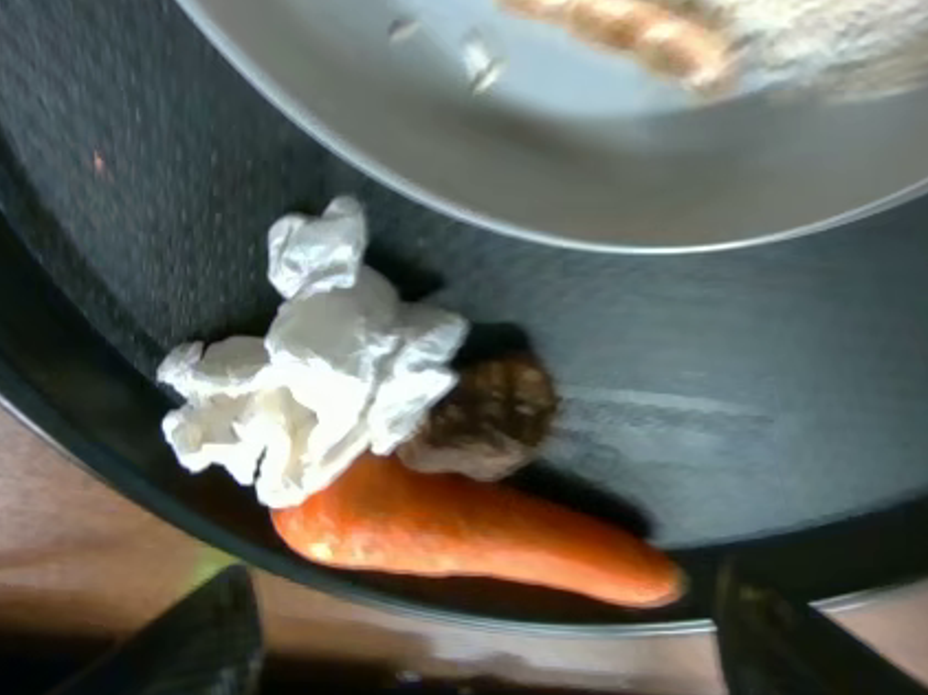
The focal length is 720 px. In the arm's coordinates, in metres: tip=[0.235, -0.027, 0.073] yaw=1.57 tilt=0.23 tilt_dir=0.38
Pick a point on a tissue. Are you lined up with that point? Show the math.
Tissue: pixel (319, 392)
Going straight down, the gripper lands at: (459, 249)
Offset right in the image ≈ -0.031 m
Offset up in the image ≈ -0.014 m
Image right, in the arm's axes = (cos(yaw), sin(yaw)) = (cos(1.57), sin(1.57)) = (0.001, 1.000)
Image up, in the arm's axes = (-sin(yaw), cos(yaw)) = (-1.000, 0.001)
Move = offset right × image right + offset up × image up = -0.031 × (0.001, 1.000) + (-0.014) × (-1.000, 0.001) = (0.014, -0.031) m
Target = tip + move = (0.235, -0.027) + (0.014, -0.031) = (0.249, -0.058) m
Distance to move = √(0.014² + (-0.031)²) = 0.034 m
Lined up (within 0.02 m)? 0.034 ≥ 0.02, so no
